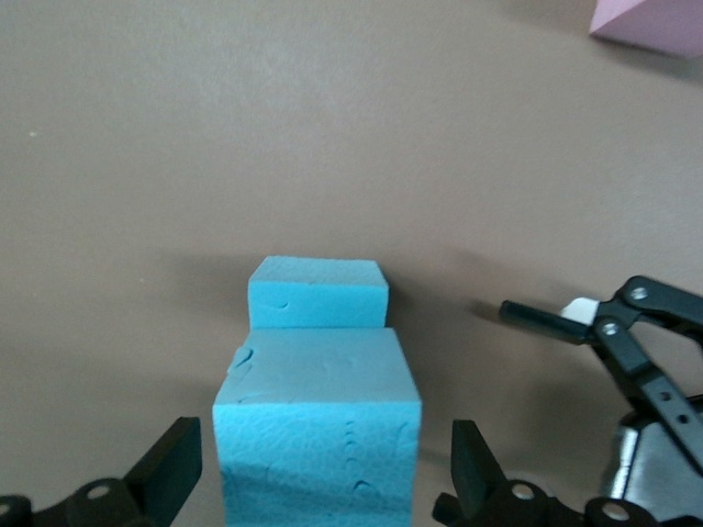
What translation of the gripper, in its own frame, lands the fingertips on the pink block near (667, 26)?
15.7 centimeters right, 17.2 centimeters up and 5.0 centimeters forward in the hand's frame.

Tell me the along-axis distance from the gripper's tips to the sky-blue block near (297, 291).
Around 1.7 centimeters to go.

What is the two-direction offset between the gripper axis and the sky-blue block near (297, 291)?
Jog 1.4 centimeters left and 5.1 centimeters up.

